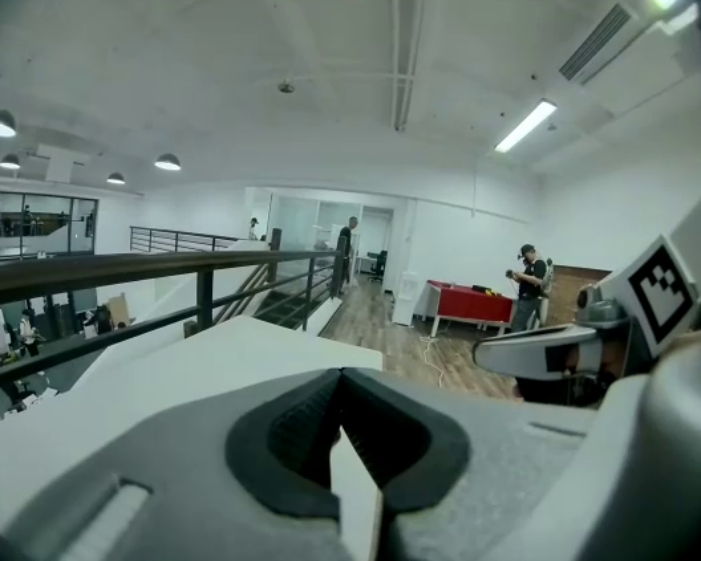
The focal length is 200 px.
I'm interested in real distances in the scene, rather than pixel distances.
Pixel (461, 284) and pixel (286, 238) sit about 14.7 feet from each other.
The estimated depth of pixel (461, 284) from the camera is 11.0 feet.
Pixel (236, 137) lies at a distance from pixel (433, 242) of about 14.8 feet.
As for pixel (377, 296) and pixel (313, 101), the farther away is pixel (377, 296).
